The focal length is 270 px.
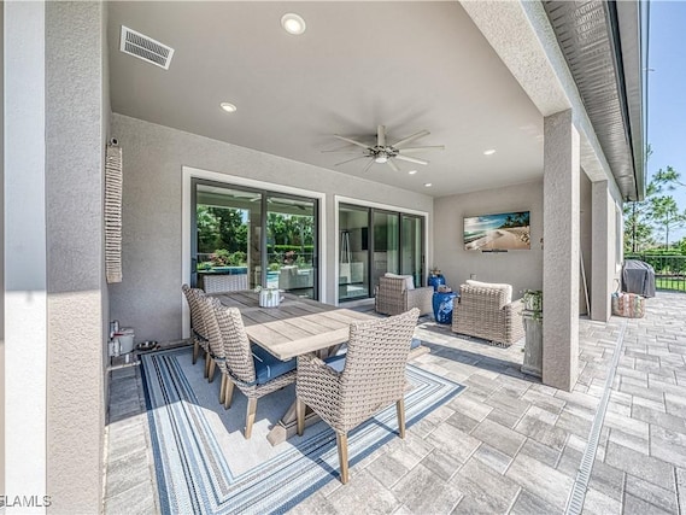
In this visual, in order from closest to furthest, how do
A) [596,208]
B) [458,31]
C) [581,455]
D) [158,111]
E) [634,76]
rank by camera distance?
[581,455] < [458,31] < [634,76] < [158,111] < [596,208]

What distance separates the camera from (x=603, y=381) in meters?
2.58

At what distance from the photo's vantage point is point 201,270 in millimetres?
4092

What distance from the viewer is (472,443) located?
5.86 feet

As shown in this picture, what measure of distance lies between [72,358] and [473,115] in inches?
156

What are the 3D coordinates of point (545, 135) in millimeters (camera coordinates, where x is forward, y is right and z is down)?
(2575, 1976, -1181)

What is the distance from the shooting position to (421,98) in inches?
114

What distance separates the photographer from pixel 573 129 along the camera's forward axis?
7.95ft

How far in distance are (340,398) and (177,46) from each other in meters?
2.86

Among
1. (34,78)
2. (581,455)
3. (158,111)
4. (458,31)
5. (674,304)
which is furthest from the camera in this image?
(674,304)

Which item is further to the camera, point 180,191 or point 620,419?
point 180,191

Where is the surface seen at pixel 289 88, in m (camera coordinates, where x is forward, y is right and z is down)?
(2.77, -0.52, -1.69)

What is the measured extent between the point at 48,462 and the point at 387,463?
1.57 m

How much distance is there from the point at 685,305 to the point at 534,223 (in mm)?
3703

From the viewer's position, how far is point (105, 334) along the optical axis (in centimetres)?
219

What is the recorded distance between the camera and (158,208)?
3.72 m

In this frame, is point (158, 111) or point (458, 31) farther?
point (158, 111)

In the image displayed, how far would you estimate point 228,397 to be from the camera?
2228mm

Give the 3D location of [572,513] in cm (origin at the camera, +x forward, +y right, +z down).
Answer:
(130, 113, 126)

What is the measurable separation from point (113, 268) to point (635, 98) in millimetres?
5253

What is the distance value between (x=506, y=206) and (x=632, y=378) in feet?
15.9

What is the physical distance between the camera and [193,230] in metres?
3.99

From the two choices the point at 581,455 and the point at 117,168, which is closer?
the point at 581,455
